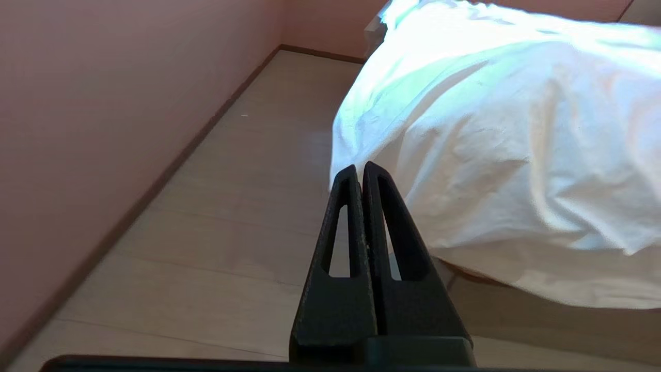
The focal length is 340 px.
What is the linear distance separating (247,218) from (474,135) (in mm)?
812

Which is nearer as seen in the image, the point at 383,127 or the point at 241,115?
the point at 383,127

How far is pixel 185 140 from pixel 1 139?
0.723 meters

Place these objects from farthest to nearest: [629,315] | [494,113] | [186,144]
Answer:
[186,144] > [629,315] > [494,113]

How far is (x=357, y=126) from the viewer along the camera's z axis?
54.4cm

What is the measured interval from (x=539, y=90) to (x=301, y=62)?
2196 mm

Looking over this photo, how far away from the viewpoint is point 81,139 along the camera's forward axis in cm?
77.1

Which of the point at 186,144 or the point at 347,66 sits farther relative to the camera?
the point at 347,66

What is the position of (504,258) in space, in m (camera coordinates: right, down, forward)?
(0.315, 0.125, 0.610)

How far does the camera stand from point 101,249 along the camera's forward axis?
0.887 m

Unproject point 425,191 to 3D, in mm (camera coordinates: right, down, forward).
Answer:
(135, 2, 487)

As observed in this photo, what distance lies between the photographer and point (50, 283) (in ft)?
2.444

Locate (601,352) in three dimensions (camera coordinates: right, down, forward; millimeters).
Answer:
(671, 403, 828)

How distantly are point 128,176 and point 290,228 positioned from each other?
1.646 feet

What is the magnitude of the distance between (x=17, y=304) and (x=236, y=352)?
44.9cm

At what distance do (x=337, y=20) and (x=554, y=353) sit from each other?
8.307ft

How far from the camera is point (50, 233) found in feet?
2.372

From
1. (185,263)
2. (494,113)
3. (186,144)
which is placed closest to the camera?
(494,113)

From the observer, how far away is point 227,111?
1626 millimetres

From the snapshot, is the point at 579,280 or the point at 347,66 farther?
the point at 347,66

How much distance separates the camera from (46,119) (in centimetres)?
67.1

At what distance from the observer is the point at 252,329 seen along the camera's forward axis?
0.806 metres

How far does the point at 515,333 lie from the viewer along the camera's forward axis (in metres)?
0.823
